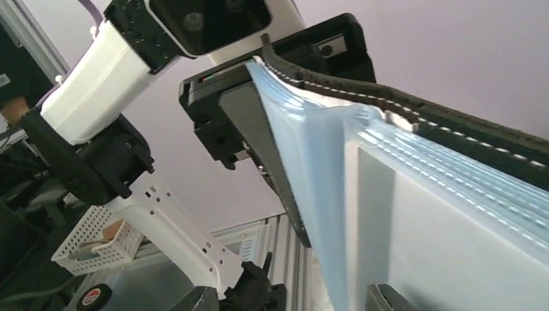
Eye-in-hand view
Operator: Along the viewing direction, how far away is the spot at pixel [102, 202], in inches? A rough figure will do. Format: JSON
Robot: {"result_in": 17}
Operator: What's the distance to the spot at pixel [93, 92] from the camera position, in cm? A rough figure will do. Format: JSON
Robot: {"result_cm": 35}
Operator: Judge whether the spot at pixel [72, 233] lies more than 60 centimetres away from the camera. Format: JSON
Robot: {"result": true}
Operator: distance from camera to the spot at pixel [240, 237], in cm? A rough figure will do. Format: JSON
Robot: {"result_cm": 85}
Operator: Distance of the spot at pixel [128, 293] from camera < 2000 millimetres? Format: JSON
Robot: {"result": true}
